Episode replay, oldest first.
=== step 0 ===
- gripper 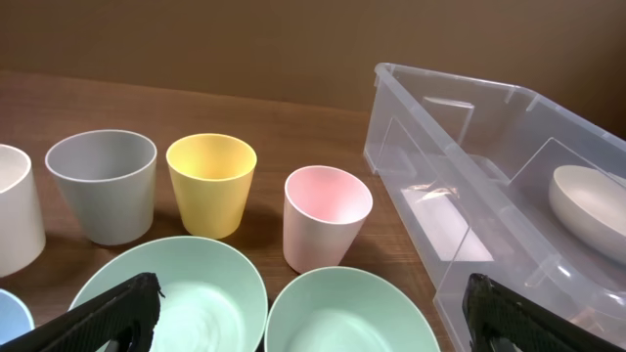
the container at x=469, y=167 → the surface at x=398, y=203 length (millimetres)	144
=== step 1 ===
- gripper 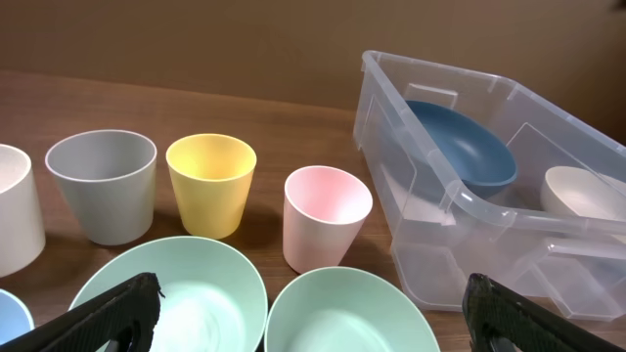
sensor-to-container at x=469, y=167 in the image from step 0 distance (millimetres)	261
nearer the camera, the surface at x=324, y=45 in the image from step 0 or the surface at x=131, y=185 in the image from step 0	surface at x=131, y=185 in the image from step 0
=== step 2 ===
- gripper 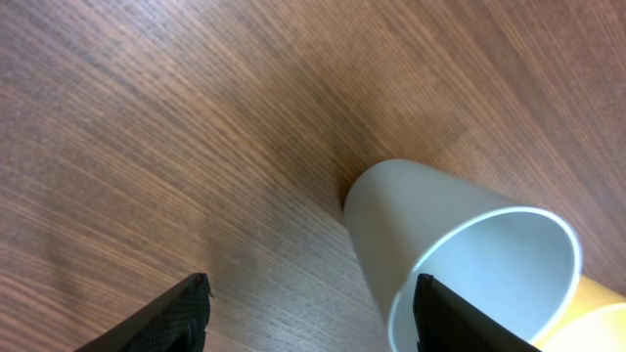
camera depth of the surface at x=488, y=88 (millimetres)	176
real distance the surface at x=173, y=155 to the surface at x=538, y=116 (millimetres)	209
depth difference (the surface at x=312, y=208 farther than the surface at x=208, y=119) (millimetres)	29
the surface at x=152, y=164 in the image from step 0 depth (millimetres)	258
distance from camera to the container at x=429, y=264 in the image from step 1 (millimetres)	284
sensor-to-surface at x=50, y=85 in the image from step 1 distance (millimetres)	487
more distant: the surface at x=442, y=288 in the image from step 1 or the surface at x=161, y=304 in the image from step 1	surface at x=442, y=288 in the image from step 1
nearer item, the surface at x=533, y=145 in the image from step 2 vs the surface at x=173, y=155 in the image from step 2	surface at x=173, y=155 in the image from step 2
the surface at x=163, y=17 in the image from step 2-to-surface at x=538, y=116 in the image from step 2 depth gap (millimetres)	59
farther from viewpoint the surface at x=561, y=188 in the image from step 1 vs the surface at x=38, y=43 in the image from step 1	surface at x=38, y=43 in the image from step 1
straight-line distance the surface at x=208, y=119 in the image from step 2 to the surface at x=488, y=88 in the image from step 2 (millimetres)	151
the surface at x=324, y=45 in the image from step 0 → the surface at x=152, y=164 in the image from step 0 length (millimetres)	400
